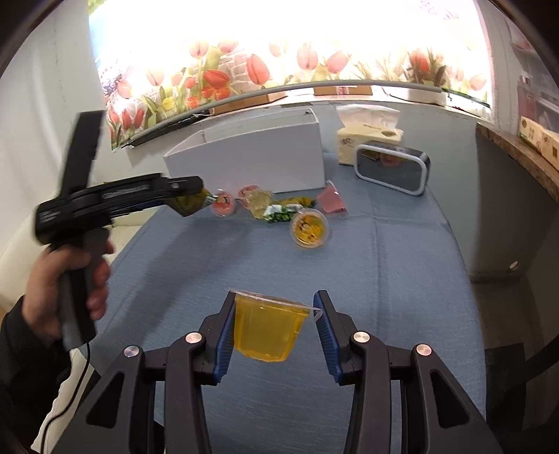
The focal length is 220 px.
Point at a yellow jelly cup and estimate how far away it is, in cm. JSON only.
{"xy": [309, 227], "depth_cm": 25.8}
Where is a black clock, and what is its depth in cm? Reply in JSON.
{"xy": [391, 171], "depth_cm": 31.3}
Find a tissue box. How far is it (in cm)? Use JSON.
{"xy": [366, 137], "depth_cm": 35.8}
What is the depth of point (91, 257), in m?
0.135
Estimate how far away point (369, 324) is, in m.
0.175
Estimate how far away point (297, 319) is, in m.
0.094
